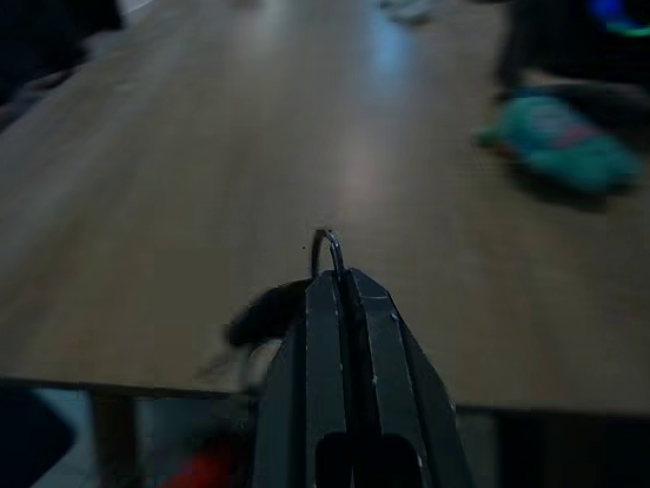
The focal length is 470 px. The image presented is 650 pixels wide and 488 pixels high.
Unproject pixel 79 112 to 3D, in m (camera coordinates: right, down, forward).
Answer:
(-0.257, -0.137, 0.475)

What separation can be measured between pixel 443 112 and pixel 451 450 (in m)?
0.376

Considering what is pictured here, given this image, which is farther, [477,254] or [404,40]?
[404,40]

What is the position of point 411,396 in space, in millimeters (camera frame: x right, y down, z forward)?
(13, 23, 73)

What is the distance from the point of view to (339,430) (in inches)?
2.62

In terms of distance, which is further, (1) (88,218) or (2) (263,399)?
(1) (88,218)

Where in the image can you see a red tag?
(192,479)

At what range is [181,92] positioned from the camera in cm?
48.4

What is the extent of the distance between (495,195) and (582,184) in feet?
0.166

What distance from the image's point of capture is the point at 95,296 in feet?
0.872

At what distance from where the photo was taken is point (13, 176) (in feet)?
1.256

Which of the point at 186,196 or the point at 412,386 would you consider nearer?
the point at 412,386

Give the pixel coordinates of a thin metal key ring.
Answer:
[327,252]

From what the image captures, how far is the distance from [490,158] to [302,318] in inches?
11.73

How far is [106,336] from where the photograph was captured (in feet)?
0.796

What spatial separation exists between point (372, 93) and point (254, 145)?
13.7 cm

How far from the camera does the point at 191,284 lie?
0.265m

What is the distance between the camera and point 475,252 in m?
0.272

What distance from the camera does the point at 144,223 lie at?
314mm
